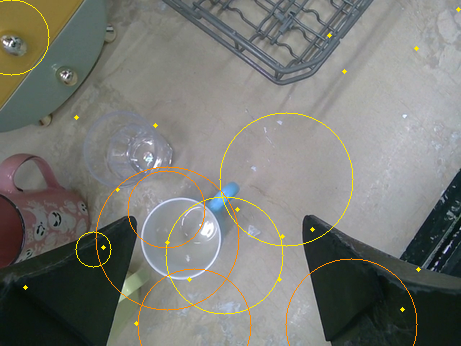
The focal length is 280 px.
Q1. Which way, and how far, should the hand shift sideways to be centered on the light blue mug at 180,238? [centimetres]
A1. Left: 6.4 centimetres.

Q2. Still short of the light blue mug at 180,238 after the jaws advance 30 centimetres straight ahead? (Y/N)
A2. N.

